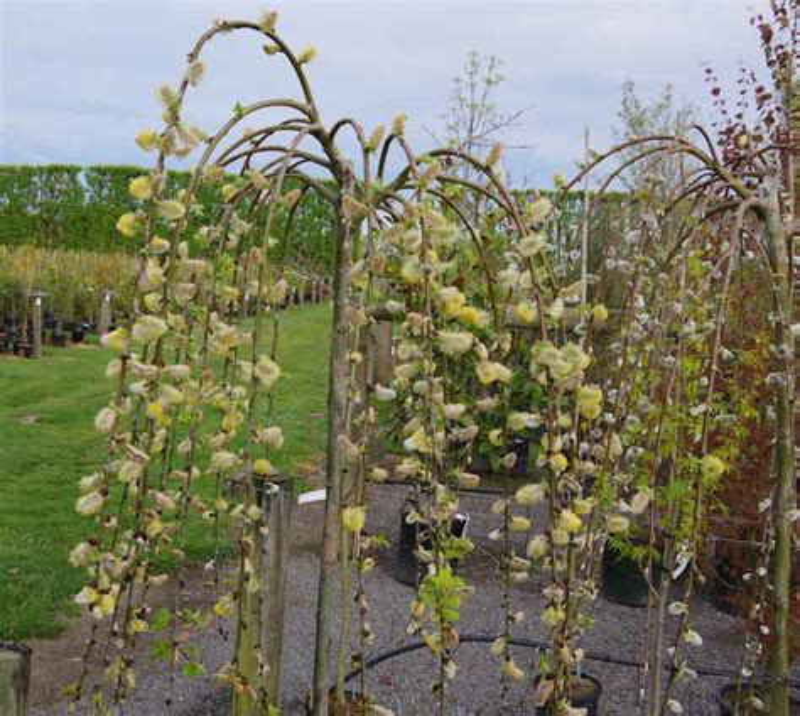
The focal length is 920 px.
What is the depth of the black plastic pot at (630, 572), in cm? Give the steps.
Edges: (601, 565), (658, 586)
Real size ≈ 25.7 cm
Apparent size = √((658 - 601)² + (586 - 565)²) = 61 px
Distance = focal length · real size / apparent size = 920 · 25.7 / 61 = 387.6 cm
